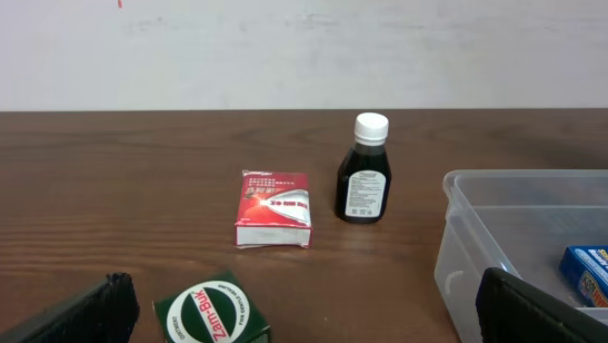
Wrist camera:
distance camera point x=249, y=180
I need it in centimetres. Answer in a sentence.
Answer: I'd estimate 37.1 centimetres.
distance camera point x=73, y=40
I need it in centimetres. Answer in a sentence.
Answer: I'd estimate 51.7 centimetres.
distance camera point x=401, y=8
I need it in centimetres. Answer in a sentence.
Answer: I'd estimate 54.0 centimetres.
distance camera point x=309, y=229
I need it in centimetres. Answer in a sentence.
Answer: I'd estimate 33.1 centimetres.
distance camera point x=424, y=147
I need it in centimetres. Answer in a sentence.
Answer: I'd estimate 52.1 centimetres.
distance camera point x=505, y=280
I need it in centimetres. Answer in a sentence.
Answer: I'd estimate 7.9 centimetres.
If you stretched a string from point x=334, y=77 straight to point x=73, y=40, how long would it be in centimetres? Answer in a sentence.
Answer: I get 39.6 centimetres.
